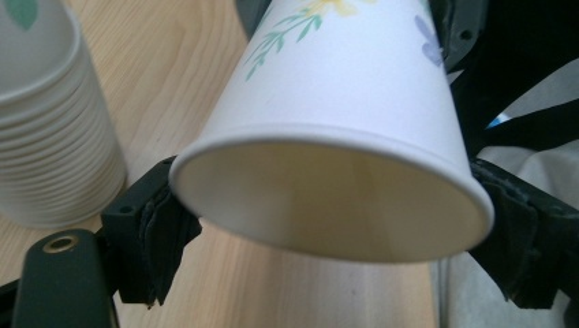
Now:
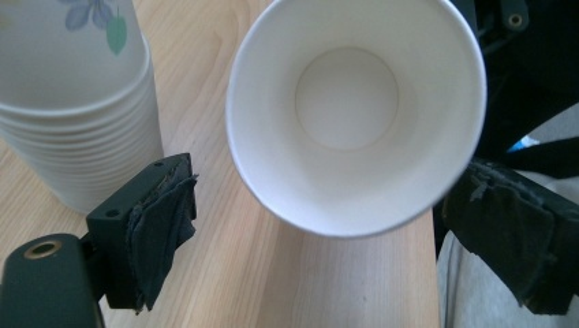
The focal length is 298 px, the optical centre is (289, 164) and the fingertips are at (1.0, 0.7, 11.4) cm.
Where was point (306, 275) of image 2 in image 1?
[289, 273]
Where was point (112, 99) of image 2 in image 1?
[35, 84]
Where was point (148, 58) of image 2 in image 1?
[78, 36]
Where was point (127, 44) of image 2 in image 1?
[40, 17]
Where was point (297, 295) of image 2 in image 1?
[280, 295]
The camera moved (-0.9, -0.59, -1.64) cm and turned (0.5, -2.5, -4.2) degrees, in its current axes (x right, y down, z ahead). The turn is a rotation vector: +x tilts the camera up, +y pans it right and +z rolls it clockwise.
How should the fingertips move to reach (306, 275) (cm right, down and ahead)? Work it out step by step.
Match in image 1: (289, 273)
Lens distortion: small
With the camera's turn undone = (289, 273) rotated by (-0.5, 2.5, 4.2) degrees = (294, 276)
Shift in x = 294 − 306 = -12 px
Pixels from centre = 294 − 289 = 5 px
Depth = (focal length × move right − pixels from centre × move ahead) ÷ shift = (298 × (-0.9) − 5 × (-1.64)) ÷ (-12) = (-268.2 − (-8.2)) ÷ (-12) = -260 ÷ (-12) = 21.7 cm
Right of the camera = (x − centre x) × depth ÷ focal length = (306 − 289) × 21.7 ÷ 298 = 1.2 cm
Down from the camera = (y − centre y) × depth ÷ focal length = (275 − 164) × 21.7 ÷ 298 = 8.1 cm
From the fingertips = (right, down, depth) − fingertips = (1.2, 8.1, 21.7) − (1.0, 0.7, 11.4) = (0.2, 7.4, 10.3) cm
Is that point where the fingertips would close? no
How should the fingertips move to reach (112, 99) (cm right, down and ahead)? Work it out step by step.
Match in image 1: (35, 84)
Lens distortion: small
With the camera's turn undone = (35, 84) rotated by (-0.5, 2.5, 4.2) degrees = (63, 72)
Shift in x = 63 − 112 = -49 px
Pixels from centre = 63 − 289 = -226 px
Depth = (focal length × move right − pixels from centre × move ahead) ÷ shift = (298 × (-0.9) − (-226) × (-1.64)) ÷ (-49) = (-268.2 − 370.64) ÷ (-49) = -638.84 ÷ (-49) = 13.0 cm
Right of the camera = (x − centre x) × depth ÷ focal length = (112 − 289) × 13.0 ÷ 298 = -7.7 cm
Down from the camera = (y − centre y) × depth ÷ focal length = (99 − 164) × 13.0 ÷ 298 = -2.8 cm
From the fingertips = (right, down, depth) − fingertips = (-7.7, -2.8, 13.0) − (1.0, 0.7, 11.4) = (-8.7, -3.5, 1.6) cm
Is that point where the fingertips would close? no
